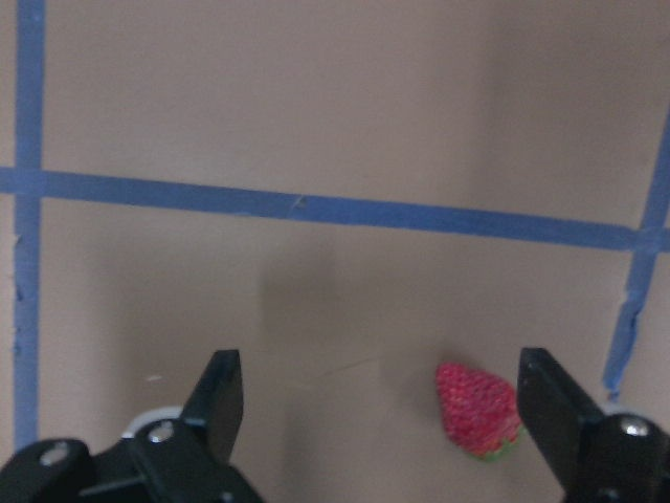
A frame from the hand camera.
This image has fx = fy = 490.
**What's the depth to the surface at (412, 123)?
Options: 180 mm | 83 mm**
180 mm

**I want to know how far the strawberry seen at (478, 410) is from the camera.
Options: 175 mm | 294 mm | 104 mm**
175 mm

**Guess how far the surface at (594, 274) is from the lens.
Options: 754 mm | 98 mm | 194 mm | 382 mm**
194 mm

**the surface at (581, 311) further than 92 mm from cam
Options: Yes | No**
Yes

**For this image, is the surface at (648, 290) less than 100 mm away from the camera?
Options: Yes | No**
No

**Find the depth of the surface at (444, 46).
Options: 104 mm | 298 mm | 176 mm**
176 mm

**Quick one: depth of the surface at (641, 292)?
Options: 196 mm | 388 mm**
196 mm

